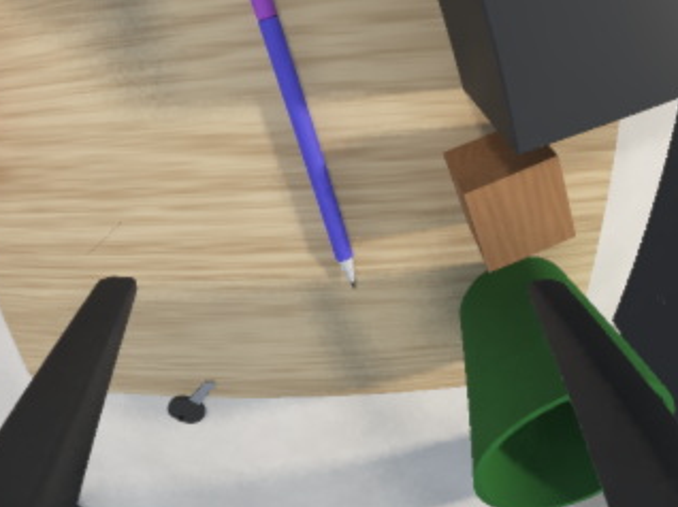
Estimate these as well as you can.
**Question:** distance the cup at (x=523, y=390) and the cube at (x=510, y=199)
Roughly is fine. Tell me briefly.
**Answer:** Around 7 centimetres.

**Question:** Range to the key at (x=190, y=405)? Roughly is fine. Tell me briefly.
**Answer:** Close to 29 centimetres.

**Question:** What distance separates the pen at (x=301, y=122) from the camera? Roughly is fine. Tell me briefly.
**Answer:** I'd estimate 20 centimetres.

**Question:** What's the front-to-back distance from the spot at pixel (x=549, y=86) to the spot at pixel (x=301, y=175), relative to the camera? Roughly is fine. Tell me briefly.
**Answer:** Close to 8 centimetres.

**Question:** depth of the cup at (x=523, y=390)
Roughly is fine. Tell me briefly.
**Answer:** About 18 centimetres from the camera.

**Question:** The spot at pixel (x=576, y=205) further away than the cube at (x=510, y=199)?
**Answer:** Yes

